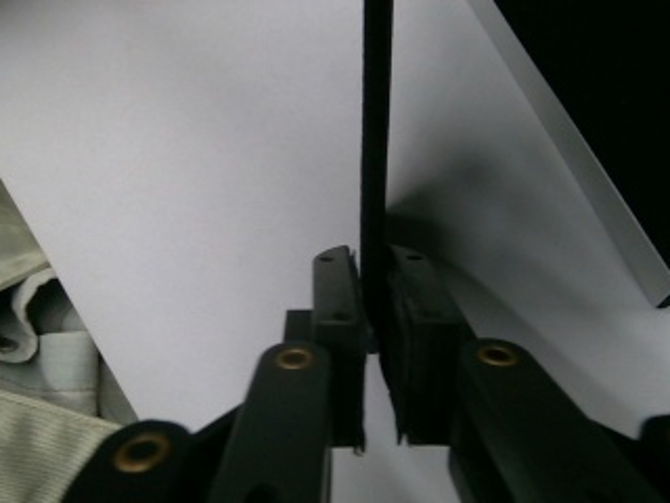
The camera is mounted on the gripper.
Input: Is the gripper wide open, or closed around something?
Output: Closed around something
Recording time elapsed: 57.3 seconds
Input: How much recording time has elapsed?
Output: 57.3 seconds
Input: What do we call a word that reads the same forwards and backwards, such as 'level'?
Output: It is called a palindrome.
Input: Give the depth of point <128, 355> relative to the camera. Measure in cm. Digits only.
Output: 15.4
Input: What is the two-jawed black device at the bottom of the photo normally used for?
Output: It is used for gripping and holding objects.
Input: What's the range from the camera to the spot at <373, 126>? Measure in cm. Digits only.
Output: 9.0
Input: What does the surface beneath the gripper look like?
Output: It is a plain, smooth, whitish-grey surface with a straight edge on the left.
